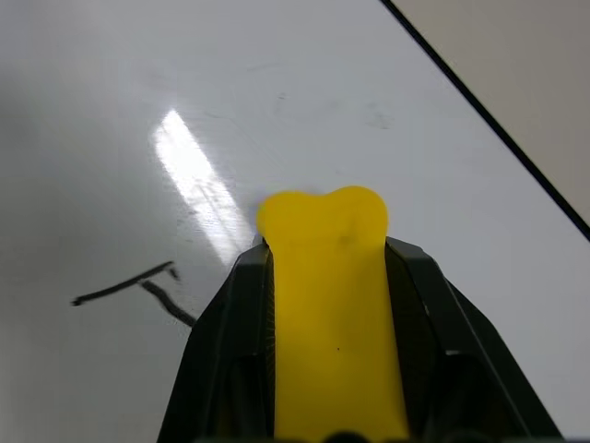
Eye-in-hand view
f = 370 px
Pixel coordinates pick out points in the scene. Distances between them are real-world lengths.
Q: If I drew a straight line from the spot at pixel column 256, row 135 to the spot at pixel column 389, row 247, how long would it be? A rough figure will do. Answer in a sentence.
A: The direct distance between the spot at pixel column 256, row 135 and the spot at pixel column 389, row 247 works out to 62 millimetres.
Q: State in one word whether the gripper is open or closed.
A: Closed
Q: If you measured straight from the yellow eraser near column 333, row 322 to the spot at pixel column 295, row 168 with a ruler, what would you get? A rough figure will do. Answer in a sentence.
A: Going straight from the yellow eraser near column 333, row 322 to the spot at pixel column 295, row 168 covers 57 millimetres.
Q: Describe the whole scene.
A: A yellow object with a two-lobed, rounded end sits between the black jaws of a gripper, above a glossy white surface. A short, angled black mark is on the surface to the left, near a bright reflection of a light. A black edge runs diagonally across the upper right, with a plain beige area beyond it.
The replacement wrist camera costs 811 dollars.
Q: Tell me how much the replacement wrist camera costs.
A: The replacement wrist camera costs 811 dollars.
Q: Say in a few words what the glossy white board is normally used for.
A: Writing and drawing with markers
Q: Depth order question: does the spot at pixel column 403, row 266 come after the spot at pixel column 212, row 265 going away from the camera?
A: No.
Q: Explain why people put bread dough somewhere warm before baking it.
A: Warmth helps the yeast work faster, so the dough rises.
